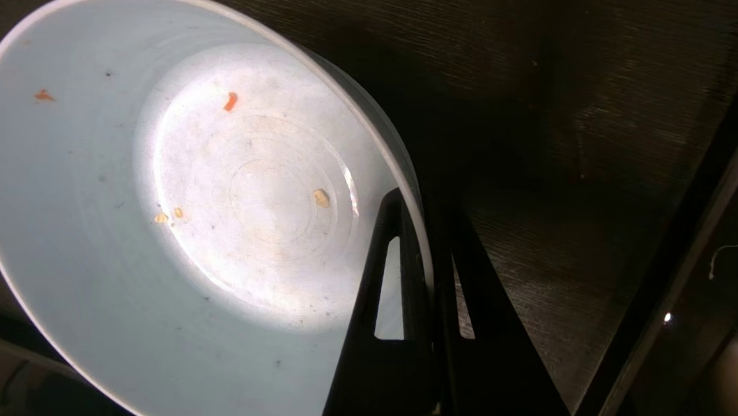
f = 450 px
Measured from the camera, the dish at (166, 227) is 17.6 cm away.
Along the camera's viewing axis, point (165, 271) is 17.2 cm out.
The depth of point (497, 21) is 14.4 cm.
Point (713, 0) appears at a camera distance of 12.8 cm.
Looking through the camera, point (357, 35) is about 15.6 cm away.
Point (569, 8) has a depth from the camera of 13.8 cm.
